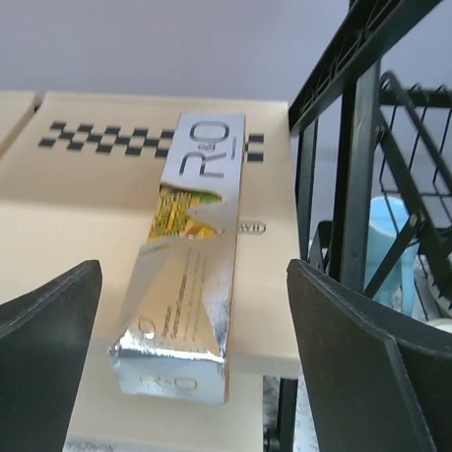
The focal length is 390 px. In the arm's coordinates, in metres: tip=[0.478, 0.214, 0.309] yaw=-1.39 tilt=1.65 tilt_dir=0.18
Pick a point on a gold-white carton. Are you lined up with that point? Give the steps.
Gold-white carton: at (170, 351)
Going straight down, the gripper lands at: (194, 299)
Gap right in the image ≈ -0.009 m
Gap up in the image ≈ -0.024 m
Image right, in the arm's axes = (cos(yaw), sin(yaw)) = (cos(-1.39), sin(-1.39)) = (0.180, -0.984)
Image up, in the arm's axes = (-sin(yaw), cos(yaw)) = (0.984, 0.180)
Move = gap right × image right + gap up × image up = -0.009 × (0.180, -0.984) + (-0.024) × (0.984, 0.180) = (-0.025, 0.005) m
Goal = tip + move = (0.478, 0.214) + (-0.025, 0.005) = (0.453, 0.219) m
Distance to move = √((-0.025)² + 0.005²) = 0.025 m
Lined up (within 0.02 m)? 0.025 ≥ 0.02, so no
